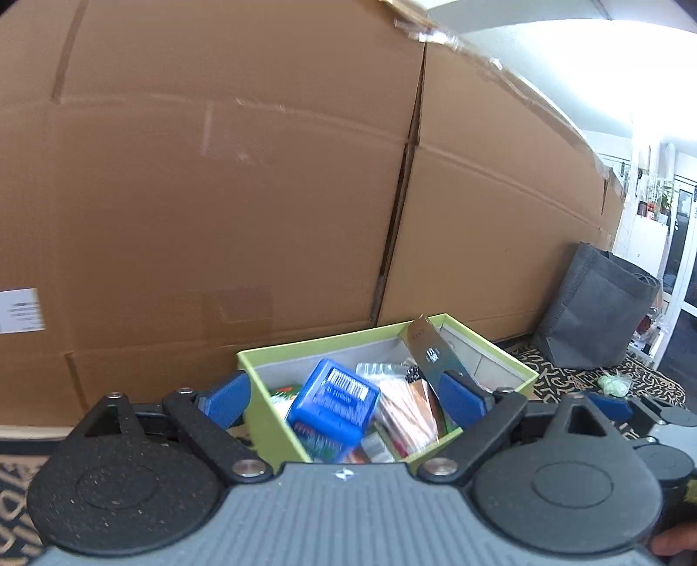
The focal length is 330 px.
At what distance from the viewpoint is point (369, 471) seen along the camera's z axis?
0.061m

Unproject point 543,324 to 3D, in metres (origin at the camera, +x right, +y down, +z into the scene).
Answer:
(0.400, 0.060, 0.570)

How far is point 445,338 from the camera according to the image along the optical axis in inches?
16.77

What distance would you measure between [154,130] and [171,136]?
15 mm

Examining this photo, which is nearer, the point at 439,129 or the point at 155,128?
the point at 155,128

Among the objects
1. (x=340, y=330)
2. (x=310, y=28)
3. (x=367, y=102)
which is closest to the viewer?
(x=310, y=28)

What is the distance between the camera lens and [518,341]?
0.586 metres

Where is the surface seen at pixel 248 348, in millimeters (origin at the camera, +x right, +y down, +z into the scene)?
(-99, 53, 312)

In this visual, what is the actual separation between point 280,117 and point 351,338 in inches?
8.78

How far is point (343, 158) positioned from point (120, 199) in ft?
0.654

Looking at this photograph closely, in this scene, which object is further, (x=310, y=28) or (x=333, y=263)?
(x=333, y=263)

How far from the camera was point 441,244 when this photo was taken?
374 millimetres

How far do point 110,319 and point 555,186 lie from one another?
0.643 meters

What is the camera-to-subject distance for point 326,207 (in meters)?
0.296

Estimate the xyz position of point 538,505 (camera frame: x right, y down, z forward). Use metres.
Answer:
(0.037, 0.041, 0.044)

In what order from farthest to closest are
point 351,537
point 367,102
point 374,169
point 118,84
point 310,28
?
point 374,169, point 367,102, point 310,28, point 118,84, point 351,537

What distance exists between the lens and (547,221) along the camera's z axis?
47.6 cm

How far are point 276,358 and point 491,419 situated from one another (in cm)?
24.3

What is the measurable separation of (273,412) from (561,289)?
572mm

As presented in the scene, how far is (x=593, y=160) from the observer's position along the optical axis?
0.493m

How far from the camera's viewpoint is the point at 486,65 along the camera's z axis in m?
0.295

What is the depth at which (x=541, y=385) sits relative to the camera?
0.454 metres

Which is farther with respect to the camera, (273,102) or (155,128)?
(273,102)
